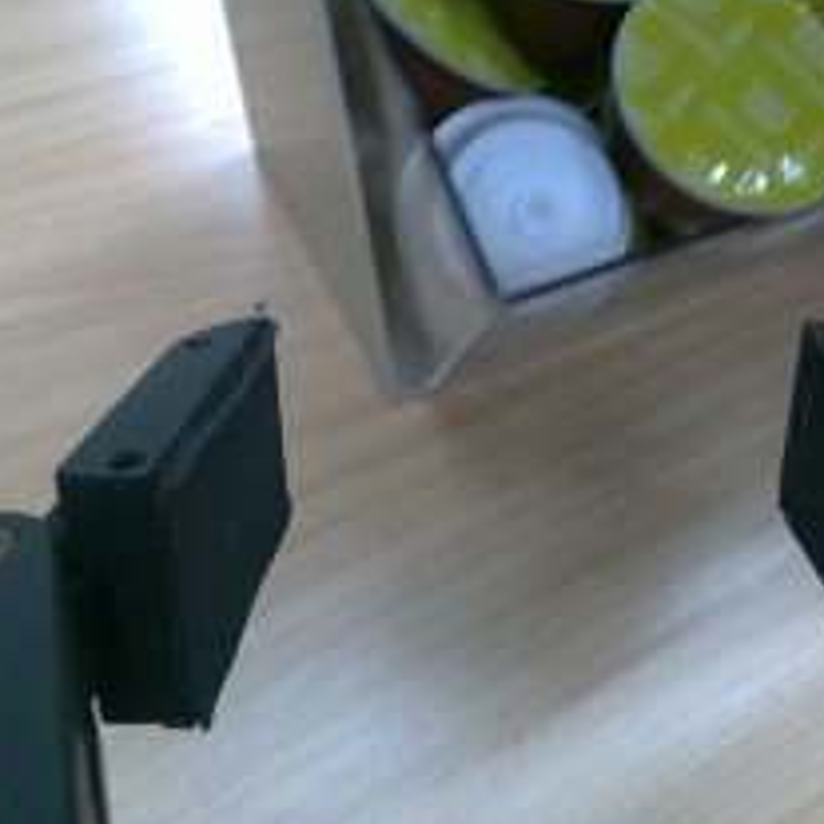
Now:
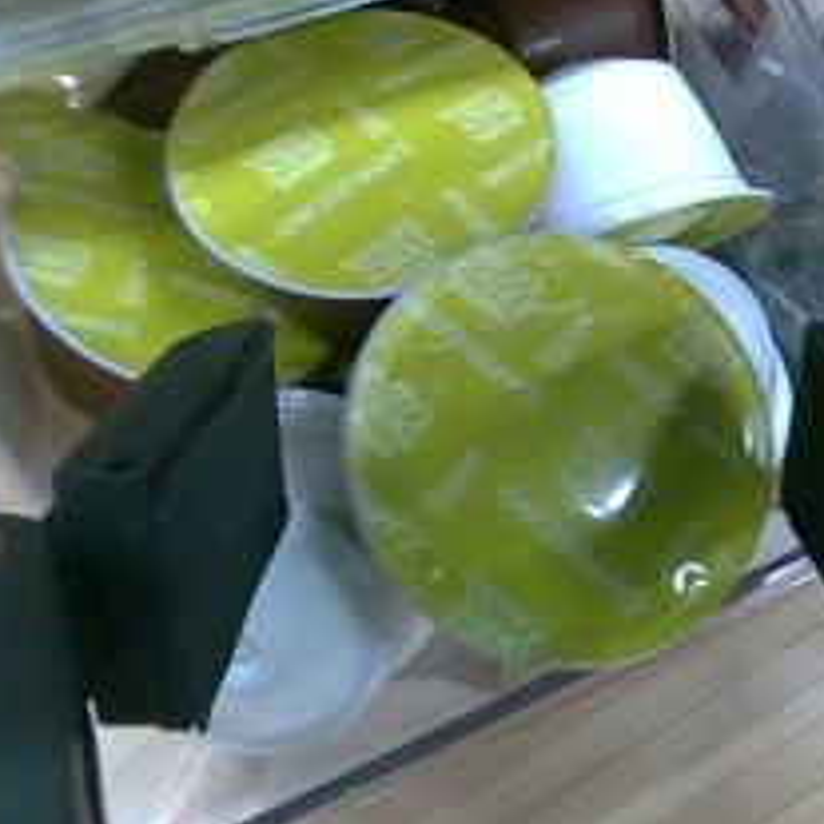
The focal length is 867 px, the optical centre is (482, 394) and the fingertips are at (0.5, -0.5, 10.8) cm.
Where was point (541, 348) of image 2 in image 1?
[726, 32]
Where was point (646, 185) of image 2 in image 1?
out of view
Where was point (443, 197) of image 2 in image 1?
out of view
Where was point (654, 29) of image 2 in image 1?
out of view
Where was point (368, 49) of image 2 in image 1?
out of view
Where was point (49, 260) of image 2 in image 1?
out of view
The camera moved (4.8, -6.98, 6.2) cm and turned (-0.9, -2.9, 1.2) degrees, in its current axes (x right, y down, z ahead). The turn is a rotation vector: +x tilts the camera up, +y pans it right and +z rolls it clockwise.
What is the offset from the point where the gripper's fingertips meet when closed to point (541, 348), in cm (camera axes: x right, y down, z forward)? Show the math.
Match in image 1: (726, 32)
Lens distortion: small
Corrected for the turn = (726, 32) rotated by (0.9, 2.9, -1.2) degrees = (768, 4)
Parallax in y = 4 − 348 = -344 px
Pixels from centre = 4 − 394 = -390 px
Depth = (focal length × move down − pixels from centre × move ahead) ÷ parallax = (867 × (-6.98) − (-390) × 6.2) ÷ (-344) = (-6051.66 − (-2418)) ÷ (-344) = -3633.66 ÷ (-344) = 10.6 cm
Right of the camera = (x − centre x) × depth ÷ focal length = (541 − 482) × 10.6 ÷ 867 = 0.7 cm
Down from the camera = (y − centre y) × depth ÷ focal length = (348 − 394) × 10.6 ÷ 867 = -0.6 cm
From the fingertips = (right, down, depth) − fingertips = (0.7, -0.6, 10.6) − (0.5, -0.5, 10.8) = (0.2, -0.1, -0.2) cm
Would closing now pinch that exact spot? yes
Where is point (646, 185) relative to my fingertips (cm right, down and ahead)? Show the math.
Match in image 1: out of view, so can't triangulate
Depth by eye ≈ 12.9 cm
Right of the camera = (x − centre x) × depth ÷ focal length = (646 − 482) × 12.9 ÷ 867 = 2.4 cm
Down from the camera = (y − centre y) × depth ÷ focal length = (185 − 394) × 12.9 ÷ 867 = -3.1 cm
From the fingertips = (right, down, depth) − fingertips = (2.4, -3.1, 12.9) − (0.5, -0.5, 10.8) = (1.9, -2.6, 2.1) cm
Would closing now pinch that exact spot? no
